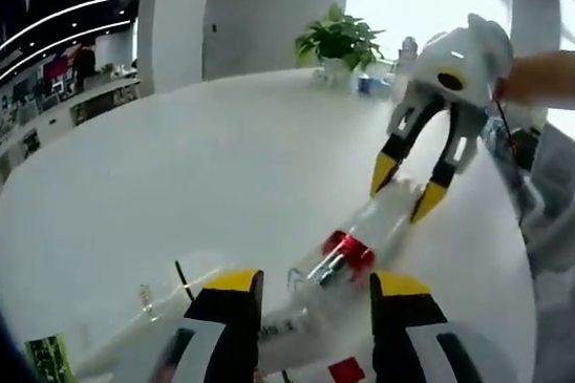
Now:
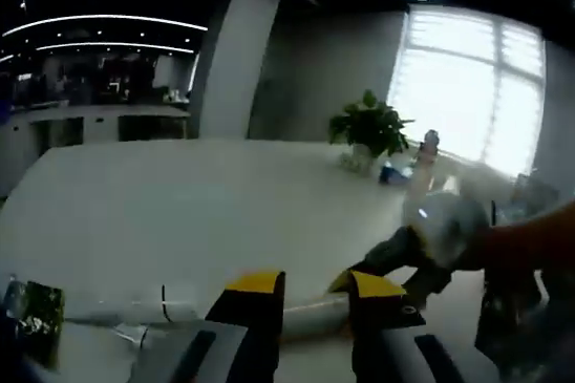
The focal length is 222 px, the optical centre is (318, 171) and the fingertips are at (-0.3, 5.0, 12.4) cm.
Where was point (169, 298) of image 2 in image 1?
[189, 278]
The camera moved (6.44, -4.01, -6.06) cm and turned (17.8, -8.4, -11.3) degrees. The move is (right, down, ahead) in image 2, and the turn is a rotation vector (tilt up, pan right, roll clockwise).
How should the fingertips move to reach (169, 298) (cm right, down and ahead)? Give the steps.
Match in image 1: (189, 278)
Lens distortion: too large to triangulate
Depth by eye ≈ 16.3 cm
Right of the camera ≈ -15.4 cm
Down from the camera ≈ 13.2 cm
From the fingertips = (right, down, depth) − fingertips = (-15.4, 13.2, 16.3) − (-0.3, 5.0, 12.4) = (-15.1, 8.2, 3.9) cm
If I closed now, would that point be between the fingertips? no
